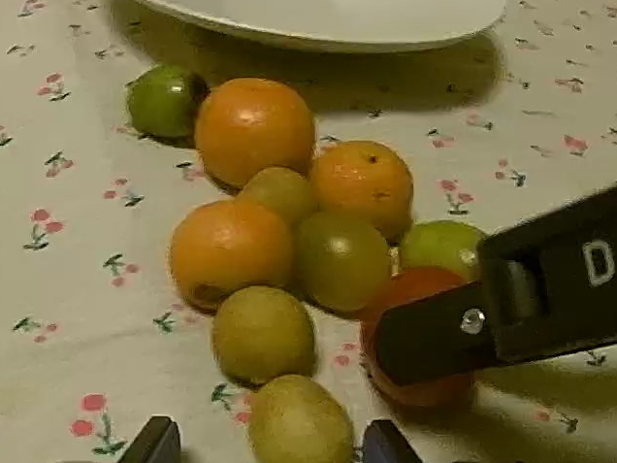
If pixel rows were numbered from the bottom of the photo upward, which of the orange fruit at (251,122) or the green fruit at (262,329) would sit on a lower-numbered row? The green fruit
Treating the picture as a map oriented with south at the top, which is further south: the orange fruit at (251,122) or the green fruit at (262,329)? The orange fruit
